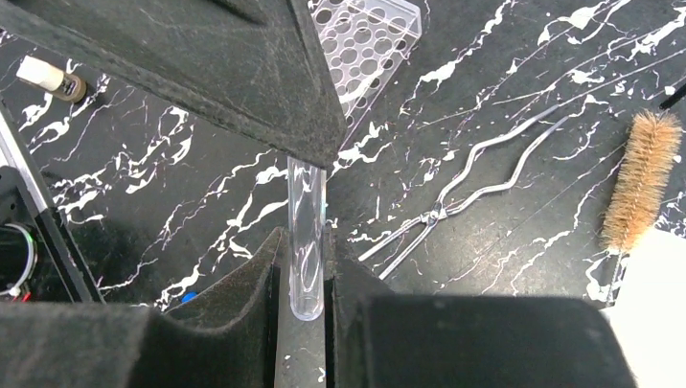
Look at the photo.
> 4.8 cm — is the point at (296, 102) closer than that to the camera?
No.
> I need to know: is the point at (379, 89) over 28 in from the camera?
No.
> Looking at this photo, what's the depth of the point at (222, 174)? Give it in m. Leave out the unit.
0.356
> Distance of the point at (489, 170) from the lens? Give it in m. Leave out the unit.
0.308
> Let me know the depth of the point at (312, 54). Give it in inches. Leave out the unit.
3.8
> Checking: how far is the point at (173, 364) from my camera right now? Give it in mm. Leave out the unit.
42
